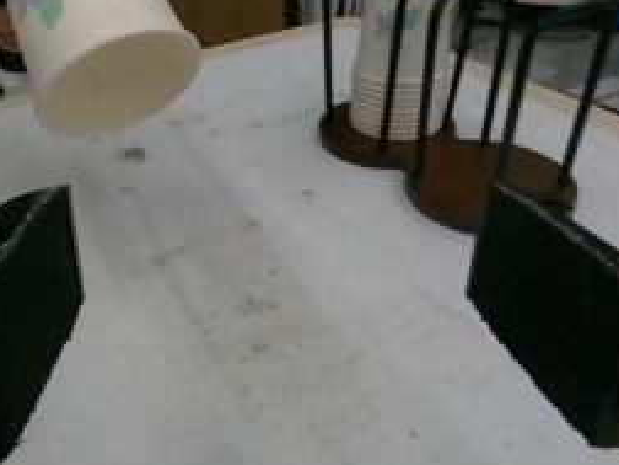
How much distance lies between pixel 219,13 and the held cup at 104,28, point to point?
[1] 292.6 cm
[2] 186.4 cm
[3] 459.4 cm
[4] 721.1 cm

2

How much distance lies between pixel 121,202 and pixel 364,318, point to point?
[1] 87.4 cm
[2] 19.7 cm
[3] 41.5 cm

2

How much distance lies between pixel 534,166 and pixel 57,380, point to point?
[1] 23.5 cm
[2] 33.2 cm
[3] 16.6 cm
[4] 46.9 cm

2

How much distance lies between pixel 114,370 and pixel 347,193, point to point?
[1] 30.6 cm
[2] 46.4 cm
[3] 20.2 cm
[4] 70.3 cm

3

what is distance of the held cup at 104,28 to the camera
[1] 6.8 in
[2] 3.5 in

1

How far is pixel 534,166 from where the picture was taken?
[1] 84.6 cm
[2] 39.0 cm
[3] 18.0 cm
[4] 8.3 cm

2

